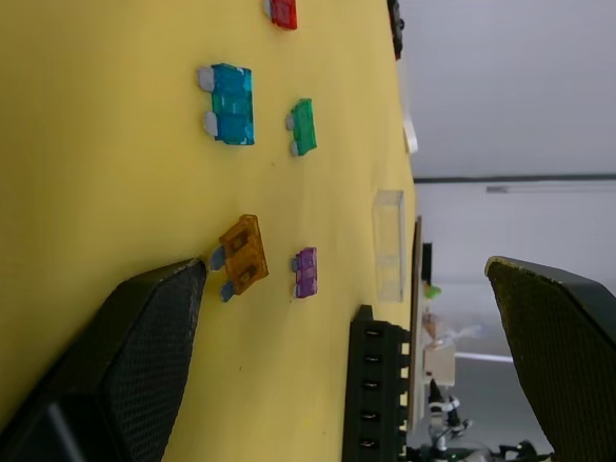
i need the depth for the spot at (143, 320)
It's about 65 mm away.
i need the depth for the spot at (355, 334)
It's about 250 mm away.
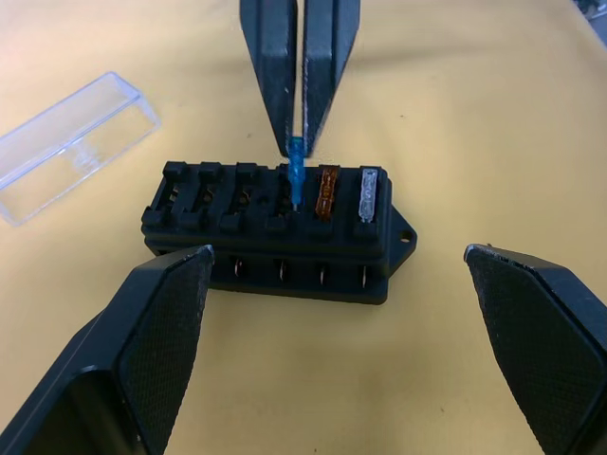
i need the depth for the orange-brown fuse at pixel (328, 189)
It's about 128 mm away.
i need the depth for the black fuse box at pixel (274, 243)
It's about 127 mm away.
